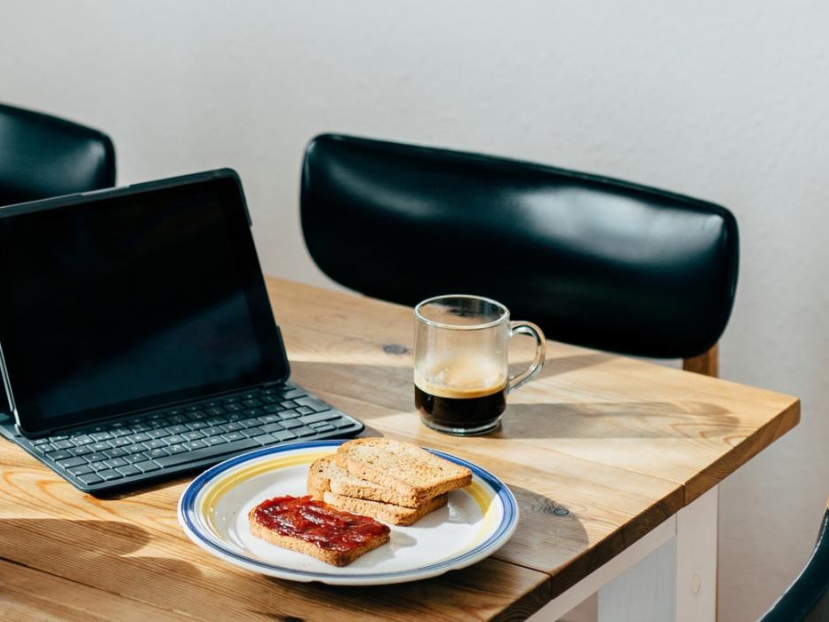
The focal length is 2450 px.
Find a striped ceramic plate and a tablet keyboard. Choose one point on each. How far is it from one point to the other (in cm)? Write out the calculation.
Striped ceramic plate: at (380, 565), depth: about 174.2 cm
Tablet keyboard: at (186, 435), depth: about 196.1 cm
Difference in the image plane: about 16.0 cm
Depth difference = 196.1 - 174.2 = 21.9 cm
Total distance = sqrt(difference in the image plane^2 + depth difference^2) = sqrt(16.0^2 + 21.9^2) = 27.1 cm
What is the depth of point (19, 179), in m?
2.65
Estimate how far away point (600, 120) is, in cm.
282.6
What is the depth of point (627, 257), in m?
2.28
